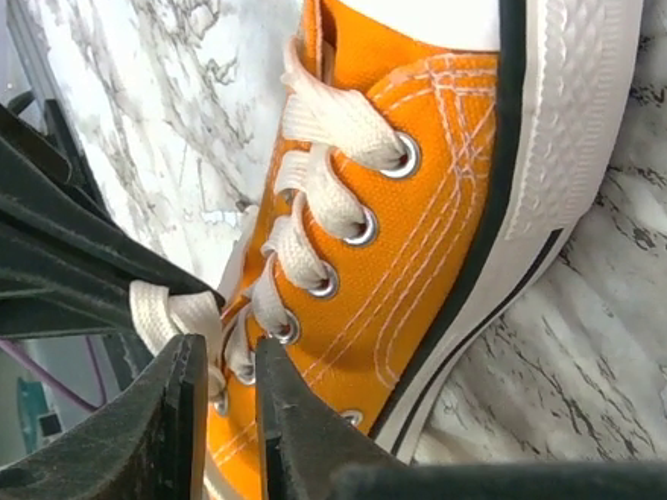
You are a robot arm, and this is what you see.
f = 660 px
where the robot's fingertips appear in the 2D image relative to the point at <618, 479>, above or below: above
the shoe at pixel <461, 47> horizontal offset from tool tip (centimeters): 4.1 right
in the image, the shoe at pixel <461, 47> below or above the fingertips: above
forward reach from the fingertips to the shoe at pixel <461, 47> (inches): 0.7
